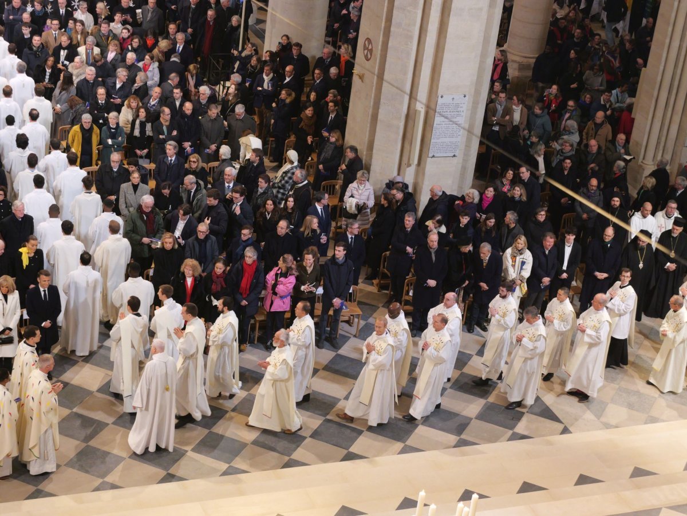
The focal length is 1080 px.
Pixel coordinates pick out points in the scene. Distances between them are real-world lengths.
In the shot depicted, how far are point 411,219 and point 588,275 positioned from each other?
9.14 feet

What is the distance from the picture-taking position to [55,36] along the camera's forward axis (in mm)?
20109

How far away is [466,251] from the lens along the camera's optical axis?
50.2 feet

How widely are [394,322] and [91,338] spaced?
3984mm

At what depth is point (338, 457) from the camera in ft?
41.7

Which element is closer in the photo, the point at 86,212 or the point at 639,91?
the point at 86,212

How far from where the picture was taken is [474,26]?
16312mm

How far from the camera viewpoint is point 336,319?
14.9 meters

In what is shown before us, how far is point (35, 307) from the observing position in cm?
1311

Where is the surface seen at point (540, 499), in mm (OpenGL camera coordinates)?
(2068, -2540, -11336)

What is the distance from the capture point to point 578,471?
12.5 m

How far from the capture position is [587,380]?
14.4 m

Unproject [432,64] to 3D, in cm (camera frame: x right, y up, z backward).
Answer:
(137, 298, -1658)

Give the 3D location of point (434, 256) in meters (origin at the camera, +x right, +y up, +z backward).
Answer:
(1.27, 0.02, -15.12)

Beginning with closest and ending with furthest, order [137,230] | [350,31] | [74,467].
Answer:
[74,467], [137,230], [350,31]

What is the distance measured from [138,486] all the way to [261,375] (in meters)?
2.80

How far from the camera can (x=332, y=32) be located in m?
24.8

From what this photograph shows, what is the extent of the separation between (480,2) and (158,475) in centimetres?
854

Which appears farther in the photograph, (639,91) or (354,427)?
(639,91)

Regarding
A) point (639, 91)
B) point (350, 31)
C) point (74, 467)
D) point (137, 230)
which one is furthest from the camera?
point (350, 31)

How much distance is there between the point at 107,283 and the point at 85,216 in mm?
1190

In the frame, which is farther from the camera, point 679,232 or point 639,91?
point 639,91

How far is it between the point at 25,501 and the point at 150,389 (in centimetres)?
184
